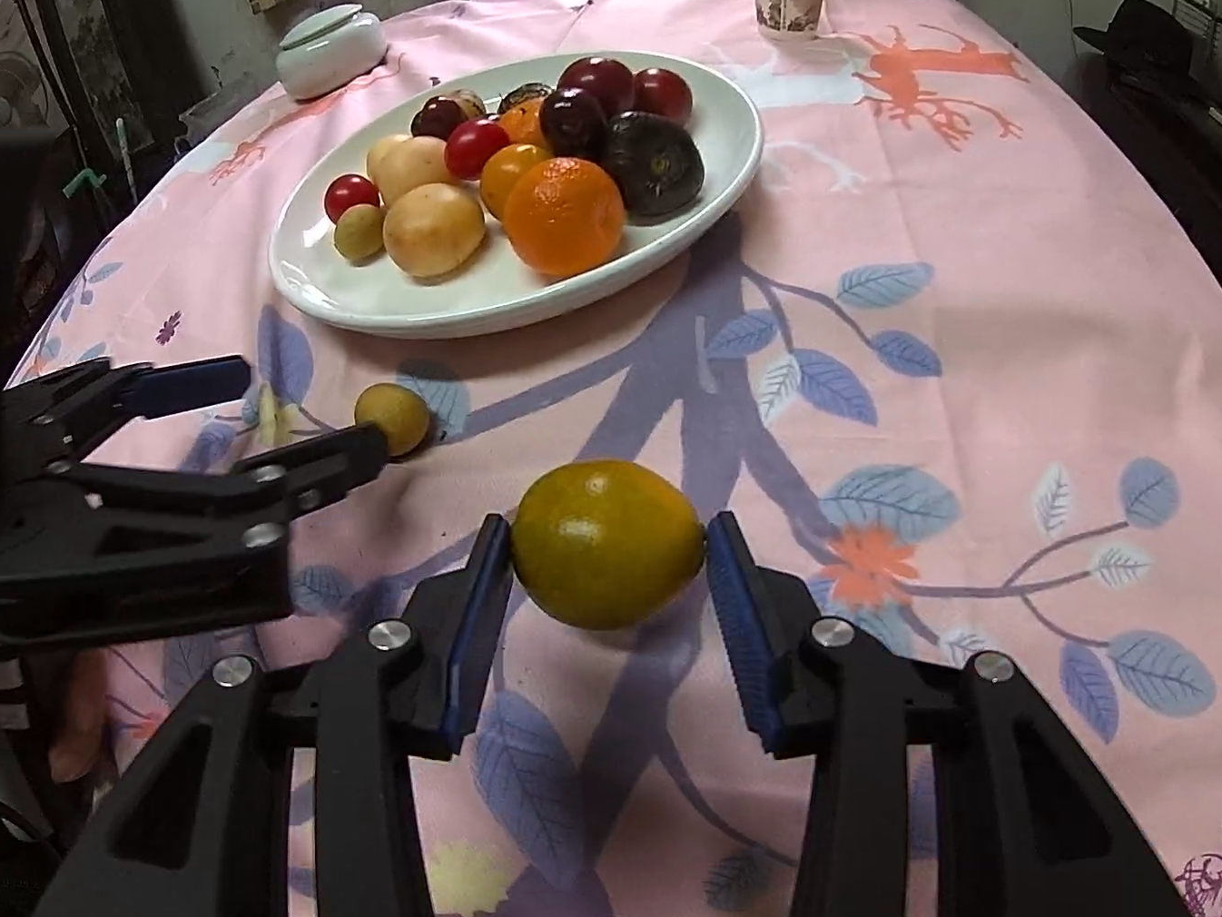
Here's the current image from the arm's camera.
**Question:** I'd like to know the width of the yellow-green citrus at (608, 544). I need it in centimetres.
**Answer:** Somewhere near 3.9 centimetres.

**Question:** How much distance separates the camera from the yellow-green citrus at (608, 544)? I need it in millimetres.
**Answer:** Around 108 millimetres.

